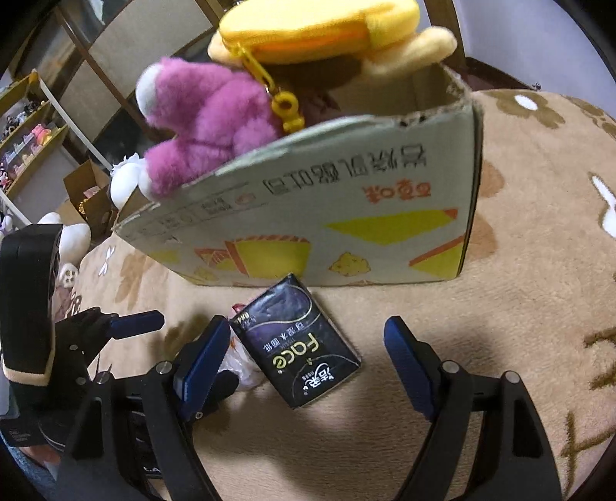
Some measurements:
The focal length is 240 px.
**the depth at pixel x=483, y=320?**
It's 10.5 cm away.

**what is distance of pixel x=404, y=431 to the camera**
It's 9.4 cm away.

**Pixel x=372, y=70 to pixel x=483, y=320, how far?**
My estimate is 13.4 cm.

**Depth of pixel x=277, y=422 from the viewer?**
That's 12.4 cm.

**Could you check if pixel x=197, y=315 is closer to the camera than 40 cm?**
Yes.

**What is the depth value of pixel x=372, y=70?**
It's roughly 6.0 cm from the lens.

